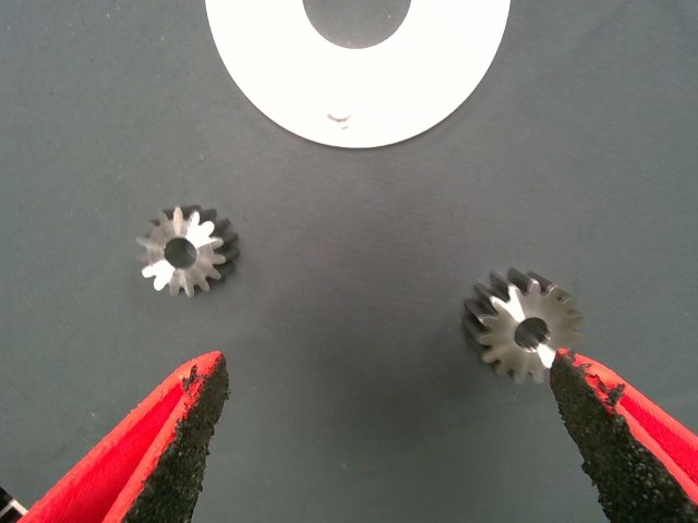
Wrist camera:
Prompt: Work out how far the larger gear at pixel (524, 325) is from the plate at pixel (457, 87). (Unit: centimeters)
Response: 12.0 cm

Prompt: Depth reading at the plate at pixel (457, 87)? (Unit: centimeters)
Response: 19.7 cm

Prompt: Judge whether the surface at (519, 120) lies more than 40 cm away from the camera.
Response: no

Prompt: Give the depth of the larger gear at pixel (524, 325) relative to the camera. (Unit: centimeters)
Response: 20.8 cm

